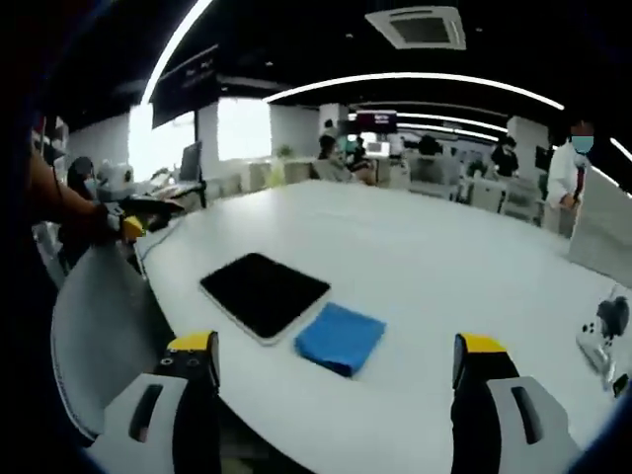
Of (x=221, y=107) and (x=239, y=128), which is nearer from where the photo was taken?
(x=221, y=107)

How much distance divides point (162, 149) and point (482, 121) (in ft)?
27.588

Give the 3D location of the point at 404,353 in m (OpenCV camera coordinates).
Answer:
(0.099, 0.147, 0.236)

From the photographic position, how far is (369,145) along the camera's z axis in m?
2.896

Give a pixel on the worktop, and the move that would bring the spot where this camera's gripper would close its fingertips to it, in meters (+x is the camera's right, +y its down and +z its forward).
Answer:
(434,258), offset (0.243, -0.016, 0.330)

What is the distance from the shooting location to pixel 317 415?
6.44 inches

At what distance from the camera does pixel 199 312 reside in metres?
0.292

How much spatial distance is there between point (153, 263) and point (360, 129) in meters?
3.149

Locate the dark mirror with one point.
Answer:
(264, 293)

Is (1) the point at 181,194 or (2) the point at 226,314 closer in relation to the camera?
(2) the point at 226,314

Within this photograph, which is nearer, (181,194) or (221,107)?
(181,194)

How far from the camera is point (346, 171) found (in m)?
2.146

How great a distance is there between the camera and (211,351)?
81 mm

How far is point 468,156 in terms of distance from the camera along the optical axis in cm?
487.7

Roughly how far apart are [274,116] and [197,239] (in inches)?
233.01

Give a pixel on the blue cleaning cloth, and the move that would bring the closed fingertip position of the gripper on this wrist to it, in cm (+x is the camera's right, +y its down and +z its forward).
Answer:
(341, 338), offset (0.4, 7.3, 12.9)

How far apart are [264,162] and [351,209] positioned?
4.546 meters

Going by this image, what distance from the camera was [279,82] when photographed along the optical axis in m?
3.890

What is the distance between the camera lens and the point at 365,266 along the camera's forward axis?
17.13 inches

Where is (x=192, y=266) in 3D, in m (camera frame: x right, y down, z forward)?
(-0.330, 0.058, 0.421)
